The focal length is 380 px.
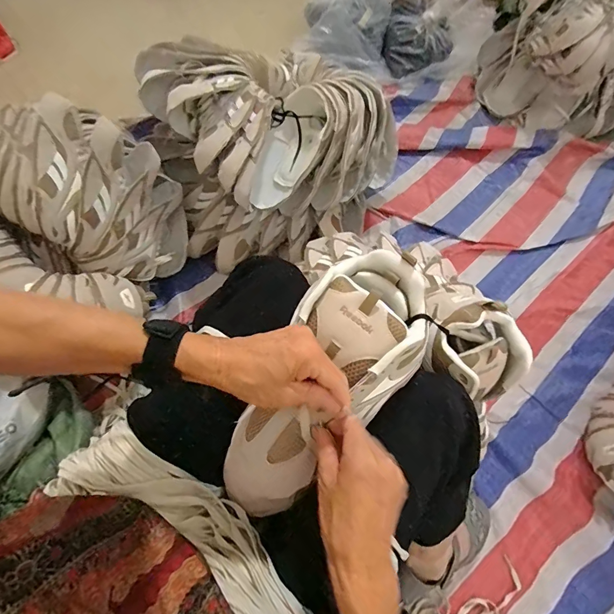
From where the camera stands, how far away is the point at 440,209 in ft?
3.166

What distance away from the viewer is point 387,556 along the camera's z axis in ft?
0.909

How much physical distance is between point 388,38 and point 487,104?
0.354 m

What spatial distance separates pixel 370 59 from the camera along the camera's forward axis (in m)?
1.110

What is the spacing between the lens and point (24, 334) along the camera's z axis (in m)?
0.238

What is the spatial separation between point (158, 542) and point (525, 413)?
28.07 inches

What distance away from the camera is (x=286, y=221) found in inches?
31.56

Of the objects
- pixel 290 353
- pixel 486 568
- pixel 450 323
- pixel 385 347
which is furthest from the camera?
pixel 486 568

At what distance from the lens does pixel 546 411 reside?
2.481 feet

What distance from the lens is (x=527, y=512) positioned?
671 mm

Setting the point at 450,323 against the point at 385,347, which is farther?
the point at 450,323

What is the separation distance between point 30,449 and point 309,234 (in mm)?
642

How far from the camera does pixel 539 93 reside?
1.126m

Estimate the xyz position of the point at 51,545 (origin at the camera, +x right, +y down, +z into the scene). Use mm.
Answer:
(-142, 133, 211)

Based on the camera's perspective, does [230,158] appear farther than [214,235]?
No

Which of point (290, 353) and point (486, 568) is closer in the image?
point (290, 353)

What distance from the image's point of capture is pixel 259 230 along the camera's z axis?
810mm

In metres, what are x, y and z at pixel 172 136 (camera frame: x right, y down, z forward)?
(-0.300, -0.379, 0.845)

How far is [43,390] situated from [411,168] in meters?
0.986

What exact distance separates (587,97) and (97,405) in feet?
4.609

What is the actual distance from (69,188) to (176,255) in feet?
0.709

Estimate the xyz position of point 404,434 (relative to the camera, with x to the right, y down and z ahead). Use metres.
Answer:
(0.110, 0.143, 0.426)

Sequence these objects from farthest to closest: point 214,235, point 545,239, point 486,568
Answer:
1. point 545,239
2. point 214,235
3. point 486,568
